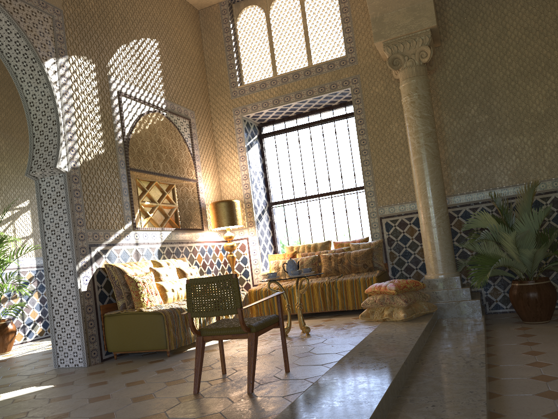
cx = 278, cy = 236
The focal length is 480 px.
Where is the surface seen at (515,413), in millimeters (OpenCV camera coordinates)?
(2156, 1608, 4394)

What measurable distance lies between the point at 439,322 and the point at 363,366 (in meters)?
3.87

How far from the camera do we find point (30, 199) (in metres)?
13.0

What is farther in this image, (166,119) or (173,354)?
(166,119)

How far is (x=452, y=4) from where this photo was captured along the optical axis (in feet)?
33.3

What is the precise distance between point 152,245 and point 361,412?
21.6 ft

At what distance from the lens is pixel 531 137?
378 inches

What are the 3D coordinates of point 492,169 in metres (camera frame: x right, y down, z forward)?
(4.37, -1.36, 9.86)

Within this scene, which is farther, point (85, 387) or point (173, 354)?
point (173, 354)

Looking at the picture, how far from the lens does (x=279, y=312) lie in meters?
5.55

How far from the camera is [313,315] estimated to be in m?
10.4

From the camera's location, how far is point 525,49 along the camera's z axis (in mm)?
9626

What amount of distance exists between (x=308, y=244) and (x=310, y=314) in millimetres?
1641

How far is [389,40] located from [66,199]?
680cm

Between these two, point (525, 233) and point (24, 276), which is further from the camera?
point (24, 276)

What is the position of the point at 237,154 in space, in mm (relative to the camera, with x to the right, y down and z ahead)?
(-1049, -2056, 12141)

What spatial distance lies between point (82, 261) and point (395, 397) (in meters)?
5.44

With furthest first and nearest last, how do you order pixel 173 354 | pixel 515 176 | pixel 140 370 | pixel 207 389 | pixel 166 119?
pixel 166 119, pixel 515 176, pixel 173 354, pixel 140 370, pixel 207 389

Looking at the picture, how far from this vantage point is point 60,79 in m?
7.88

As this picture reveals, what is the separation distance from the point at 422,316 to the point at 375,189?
347 cm

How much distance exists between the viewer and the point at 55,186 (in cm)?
781

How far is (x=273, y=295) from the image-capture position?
5436mm

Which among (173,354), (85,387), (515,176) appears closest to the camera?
(85,387)
